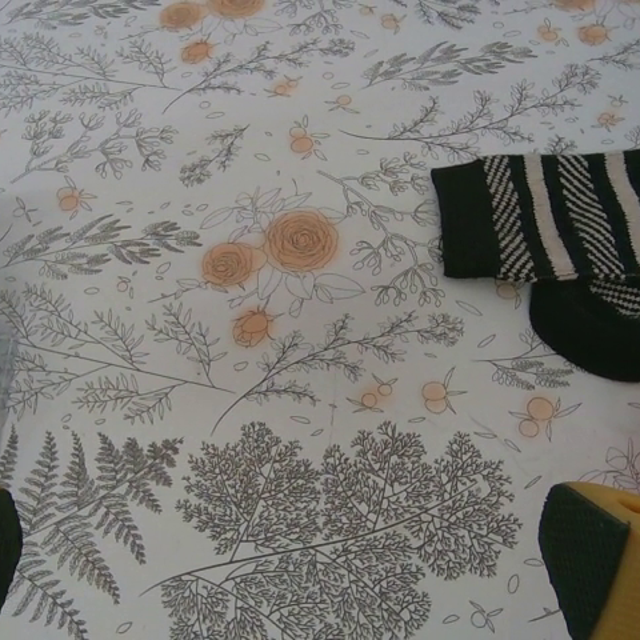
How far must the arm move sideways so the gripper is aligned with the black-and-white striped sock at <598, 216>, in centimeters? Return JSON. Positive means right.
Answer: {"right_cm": 16.3}
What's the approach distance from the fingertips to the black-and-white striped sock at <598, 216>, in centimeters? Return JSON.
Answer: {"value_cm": 19.3}
